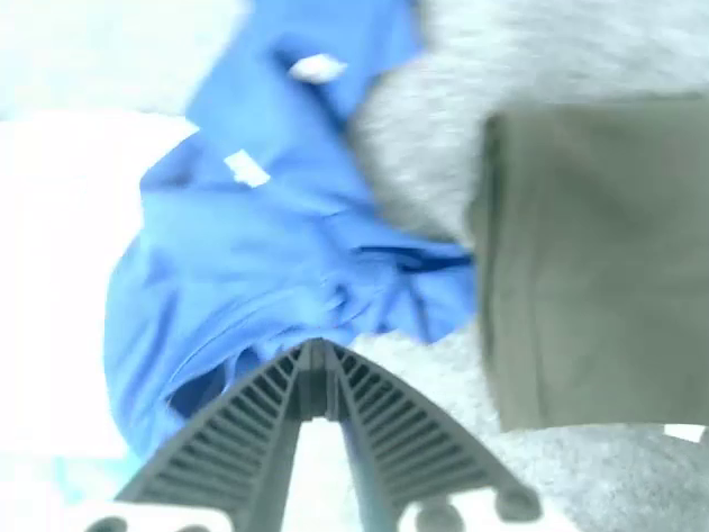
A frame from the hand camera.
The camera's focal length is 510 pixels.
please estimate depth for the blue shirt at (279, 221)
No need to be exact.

roughly 0.24 metres

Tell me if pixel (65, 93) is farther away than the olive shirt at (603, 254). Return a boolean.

true

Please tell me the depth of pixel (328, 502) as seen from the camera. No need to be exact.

roughly 0.28 metres

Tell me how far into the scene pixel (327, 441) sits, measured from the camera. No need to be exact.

roughly 0.28 metres

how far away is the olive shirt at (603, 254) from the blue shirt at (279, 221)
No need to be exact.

roughly 0.16 metres

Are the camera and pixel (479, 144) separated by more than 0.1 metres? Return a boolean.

true

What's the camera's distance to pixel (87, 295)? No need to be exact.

roughly 0.27 metres

